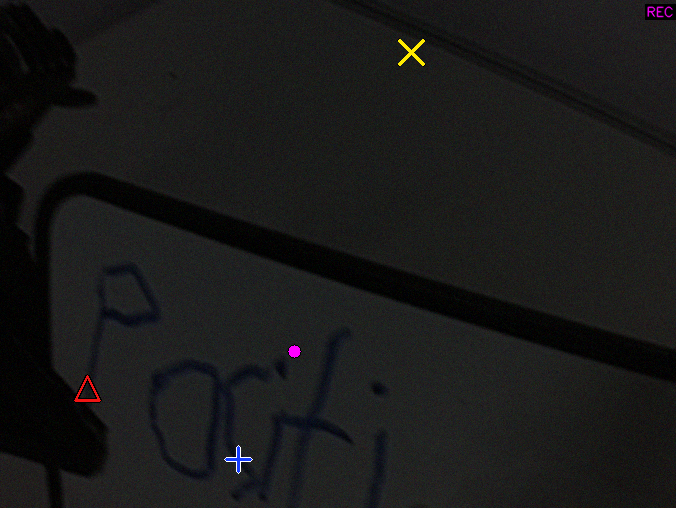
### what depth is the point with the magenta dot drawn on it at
18 cm

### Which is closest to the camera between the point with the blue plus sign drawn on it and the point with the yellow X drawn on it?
The point with the blue plus sign drawn on it

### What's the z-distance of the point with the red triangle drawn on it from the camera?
21 cm

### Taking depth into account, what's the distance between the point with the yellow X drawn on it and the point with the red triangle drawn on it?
45 cm

